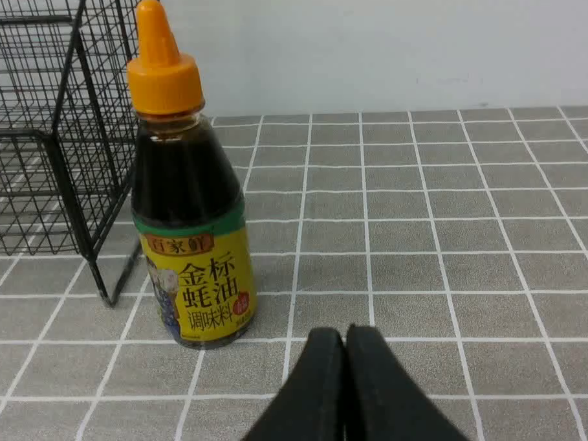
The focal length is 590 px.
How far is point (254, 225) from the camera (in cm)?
42.3
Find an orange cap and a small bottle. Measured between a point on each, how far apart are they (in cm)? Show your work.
Orange cap: at (164, 79), depth ~ 24.8 cm
Small bottle: at (187, 195), depth ~ 27.3 cm
Gap across the image ~ 4.8 cm
Depth gap = 27.3 - 24.8 = 2.5 cm
Total distance = sqrt(gap across the image**2 + depth gap**2) = sqrt(4.8**2 + 2.5**2) = 5.4 cm
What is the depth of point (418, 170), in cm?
47.5
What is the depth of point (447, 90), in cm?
56.3
